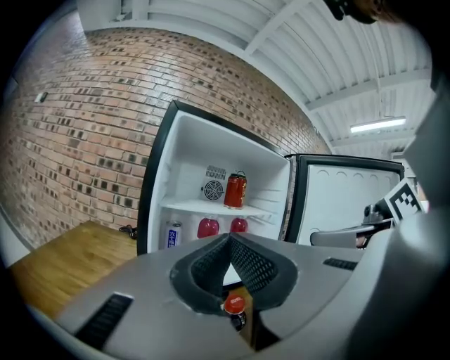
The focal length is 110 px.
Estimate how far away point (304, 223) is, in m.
0.275
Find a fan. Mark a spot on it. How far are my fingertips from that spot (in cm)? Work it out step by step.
Where the fingertips would meet: pixel (233, 228), depth ≈ 11.0 cm
Fan: pixel (214, 188), depth ≈ 43.9 cm
Ahead = object depth − fingertip depth = 43.9 − 11.0 = 32.9 cm
Right of the fingertips ≈ -5.8 cm
Down from the fingertips ≈ -1.7 cm
Distance = √(ahead² + right² + down²) = √(32.9² + (-5.8)² + (-1.7)²) = 33.5 cm
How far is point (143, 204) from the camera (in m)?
0.162
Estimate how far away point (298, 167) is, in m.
0.311
